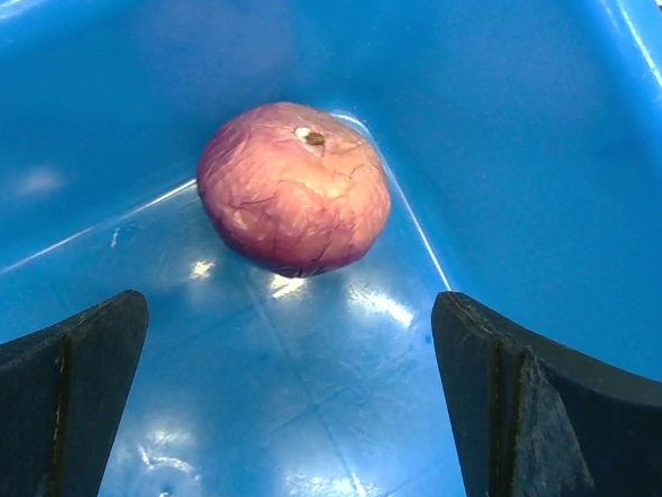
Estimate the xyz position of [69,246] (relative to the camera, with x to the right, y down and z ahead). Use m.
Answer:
(-0.112, -0.001, 0.205)

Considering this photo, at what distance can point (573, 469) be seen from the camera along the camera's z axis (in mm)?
74

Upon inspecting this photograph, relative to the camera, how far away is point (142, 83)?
0.134 metres

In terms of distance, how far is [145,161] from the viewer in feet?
0.597

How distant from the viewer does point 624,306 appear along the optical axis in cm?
16.0

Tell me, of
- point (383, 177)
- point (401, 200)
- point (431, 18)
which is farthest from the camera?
point (401, 200)

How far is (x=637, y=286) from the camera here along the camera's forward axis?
15.2 centimetres

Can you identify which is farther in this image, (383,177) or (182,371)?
(182,371)

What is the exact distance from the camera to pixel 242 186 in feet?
0.533

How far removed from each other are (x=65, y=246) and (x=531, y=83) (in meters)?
0.189

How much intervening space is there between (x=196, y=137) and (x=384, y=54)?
0.078 meters

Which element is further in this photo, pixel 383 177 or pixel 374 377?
pixel 374 377

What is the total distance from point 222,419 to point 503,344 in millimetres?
154

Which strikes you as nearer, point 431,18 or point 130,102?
point 130,102

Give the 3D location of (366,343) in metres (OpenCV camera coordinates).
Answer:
(0.016, 0.044, 0.230)

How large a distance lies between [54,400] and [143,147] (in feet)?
0.334

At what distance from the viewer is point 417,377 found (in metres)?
0.235

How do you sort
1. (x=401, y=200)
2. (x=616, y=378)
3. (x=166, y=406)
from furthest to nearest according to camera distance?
(x=401, y=200) > (x=166, y=406) > (x=616, y=378)

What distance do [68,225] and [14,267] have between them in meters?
0.030

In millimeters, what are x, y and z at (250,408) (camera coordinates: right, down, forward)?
(-36, 72, 219)

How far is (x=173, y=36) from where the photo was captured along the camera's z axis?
12.3cm

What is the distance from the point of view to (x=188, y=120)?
16.9 centimetres

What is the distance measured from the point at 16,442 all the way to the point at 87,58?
8.5 centimetres
